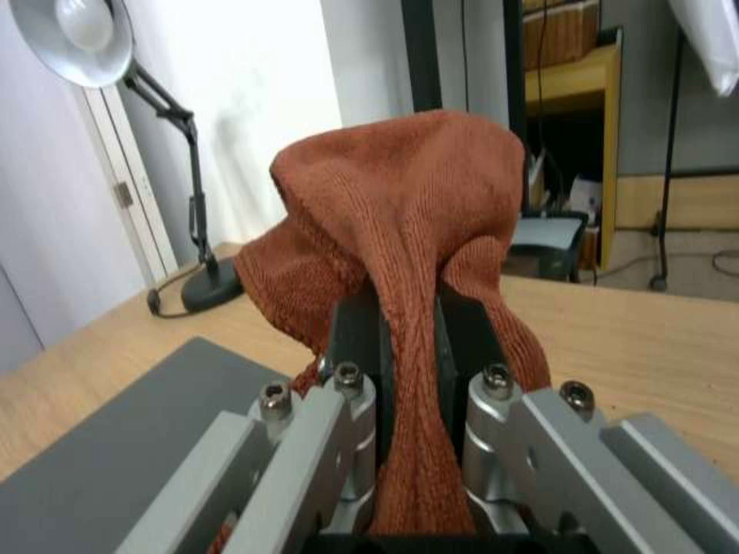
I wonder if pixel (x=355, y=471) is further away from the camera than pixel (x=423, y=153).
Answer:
no
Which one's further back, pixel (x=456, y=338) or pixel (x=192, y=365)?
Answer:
pixel (x=192, y=365)
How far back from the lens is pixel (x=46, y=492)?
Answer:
0.438 m
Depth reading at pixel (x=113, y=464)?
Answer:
0.444 m
